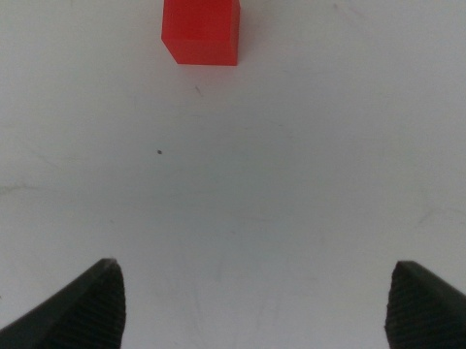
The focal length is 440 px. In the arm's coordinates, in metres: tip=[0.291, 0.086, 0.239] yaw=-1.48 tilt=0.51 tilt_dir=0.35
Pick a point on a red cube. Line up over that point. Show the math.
Red cube: pixel (201, 31)
Going straight down, the gripper lands at: (282, 253)
Offset right in the image ~ -0.048 m
Offset up in the image ~ 0.144 m
Image right, in the arm's axes = (cos(yaw), sin(yaw)) = (cos(-1.48), sin(-1.48)) = (0.091, -0.996)
Image up, in the arm's axes = (-sin(yaw), cos(yaw)) = (0.996, 0.091)
Move = offset right * image right + offset up * image up = -0.048 * (0.091, -0.996) + 0.144 * (0.996, 0.091) = (0.139, 0.061) m
Goal = tip + move = (0.291, 0.086) + (0.139, 0.061) = (0.430, 0.147) m
Length of the move = sqrt(0.139**2 + 0.061**2) = 0.152 m
Lined up already (within 0.02 m)? 0.152 >= 0.02, so no
